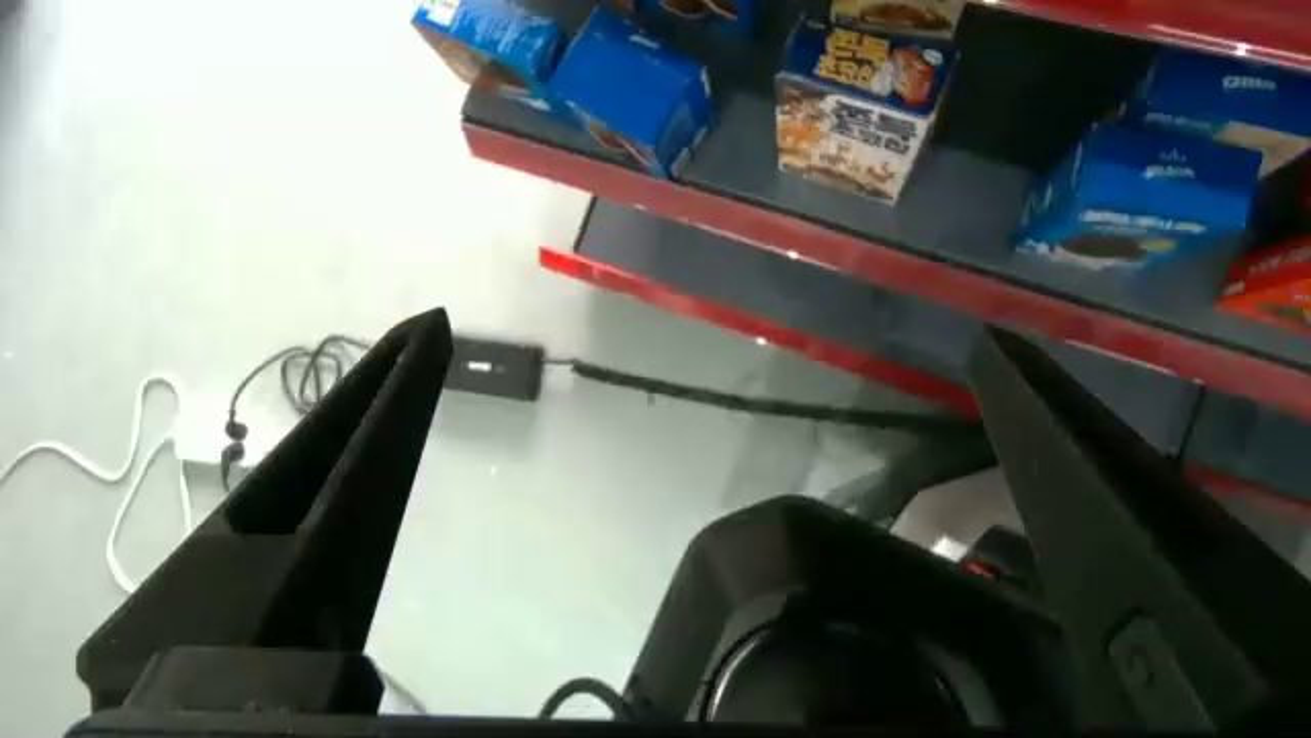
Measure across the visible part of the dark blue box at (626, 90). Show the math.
Physical span ≈ 13.1 cm
Endpoints: (565, 53), (702, 136)
Apparent span = √((702 − 565)² + (136 − 53)²) = 160 px
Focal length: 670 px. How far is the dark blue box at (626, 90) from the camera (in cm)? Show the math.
Depth = focal length × physical span / apparent span = 670 × 13.1 / 160 = 54.9 cm
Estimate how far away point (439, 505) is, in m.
1.26
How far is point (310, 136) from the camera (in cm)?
136.2
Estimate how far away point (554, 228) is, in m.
1.25
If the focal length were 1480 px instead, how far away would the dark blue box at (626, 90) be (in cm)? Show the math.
Depth = focal length × physical span / apparent span = 1480 × 13.1 / 160 = 121.2 cm
